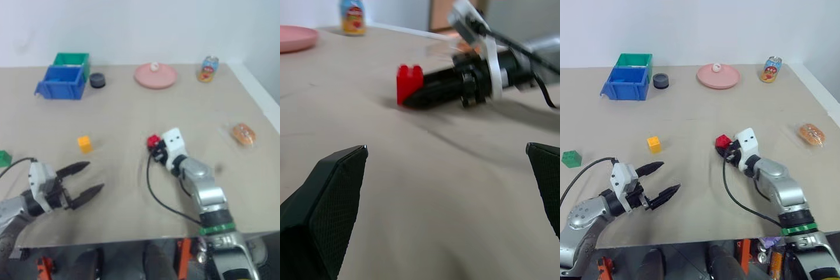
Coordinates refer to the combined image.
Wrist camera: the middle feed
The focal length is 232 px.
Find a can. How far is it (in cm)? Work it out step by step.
Location: (353, 16)
Edges: (341, 18), (364, 16)
Span in the image = √((364 - 341)² + (18 - 16)²) = 23 px
True span ≈ 6.0 cm
Depth = focal length × true span / span in the image = 232 × 6.0 / 23 = 60.5 cm
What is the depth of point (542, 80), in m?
0.27
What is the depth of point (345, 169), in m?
0.08
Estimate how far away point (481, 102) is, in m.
0.32
